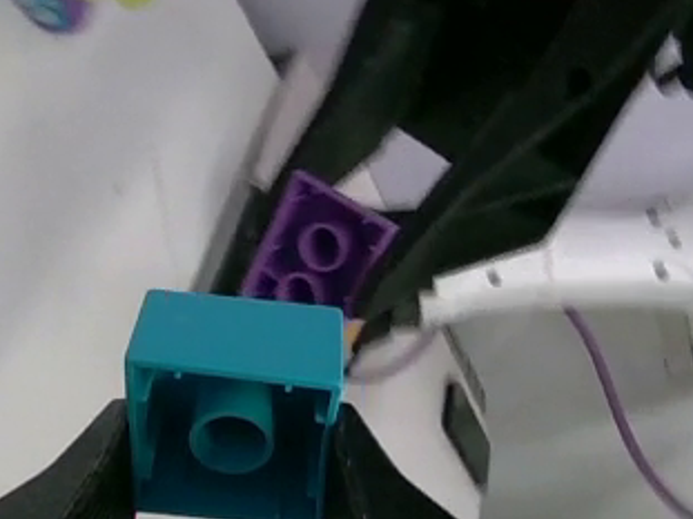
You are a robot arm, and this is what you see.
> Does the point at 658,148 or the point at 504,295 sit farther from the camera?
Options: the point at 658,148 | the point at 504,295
the point at 658,148
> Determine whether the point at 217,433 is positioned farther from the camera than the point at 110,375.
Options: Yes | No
No
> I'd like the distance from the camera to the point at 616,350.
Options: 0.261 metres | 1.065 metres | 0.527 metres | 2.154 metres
1.065 metres
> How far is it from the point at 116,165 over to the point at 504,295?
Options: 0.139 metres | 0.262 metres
0.262 metres
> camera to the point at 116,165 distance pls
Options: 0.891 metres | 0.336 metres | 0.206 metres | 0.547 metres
0.547 metres
